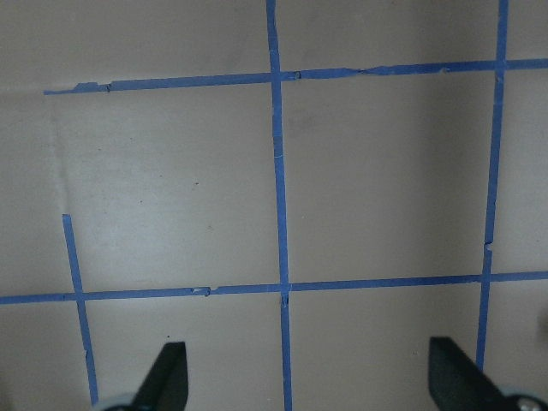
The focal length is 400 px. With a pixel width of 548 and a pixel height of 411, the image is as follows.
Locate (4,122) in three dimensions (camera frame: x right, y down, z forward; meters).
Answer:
(-0.298, -0.092, 0.435)

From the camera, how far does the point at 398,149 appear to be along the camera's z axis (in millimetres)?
440

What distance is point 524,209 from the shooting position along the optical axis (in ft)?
1.49

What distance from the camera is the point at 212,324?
0.48 m

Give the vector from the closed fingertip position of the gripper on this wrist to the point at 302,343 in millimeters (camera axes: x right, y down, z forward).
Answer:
(21, 113, 330)

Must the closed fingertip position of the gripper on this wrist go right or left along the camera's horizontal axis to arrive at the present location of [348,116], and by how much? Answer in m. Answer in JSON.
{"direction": "right", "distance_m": 0.068}

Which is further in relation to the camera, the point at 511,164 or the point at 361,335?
the point at 361,335

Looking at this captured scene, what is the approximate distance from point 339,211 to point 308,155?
0.242 feet

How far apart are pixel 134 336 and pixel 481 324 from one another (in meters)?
0.42

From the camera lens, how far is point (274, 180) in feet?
1.47

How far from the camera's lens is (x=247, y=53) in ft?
1.38

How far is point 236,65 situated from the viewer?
42.2cm

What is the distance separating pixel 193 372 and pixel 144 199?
225 mm

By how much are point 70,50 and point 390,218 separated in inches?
15.49

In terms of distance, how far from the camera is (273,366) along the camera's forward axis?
0.50 metres

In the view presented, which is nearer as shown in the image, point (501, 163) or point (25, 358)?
point (501, 163)

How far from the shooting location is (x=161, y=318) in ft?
1.59

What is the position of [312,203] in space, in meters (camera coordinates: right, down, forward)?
(0.041, -0.003, 0.453)

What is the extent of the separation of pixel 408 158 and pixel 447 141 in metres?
0.04

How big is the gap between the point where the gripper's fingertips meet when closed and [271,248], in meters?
0.30

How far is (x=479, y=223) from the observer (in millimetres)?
458

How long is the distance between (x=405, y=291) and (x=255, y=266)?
181mm

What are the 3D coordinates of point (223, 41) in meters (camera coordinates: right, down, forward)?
(-0.055, -0.172, 0.417)

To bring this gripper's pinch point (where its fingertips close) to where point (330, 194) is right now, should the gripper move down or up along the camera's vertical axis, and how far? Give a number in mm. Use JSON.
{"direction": "up", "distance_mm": 70}

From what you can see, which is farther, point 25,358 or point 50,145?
point 25,358
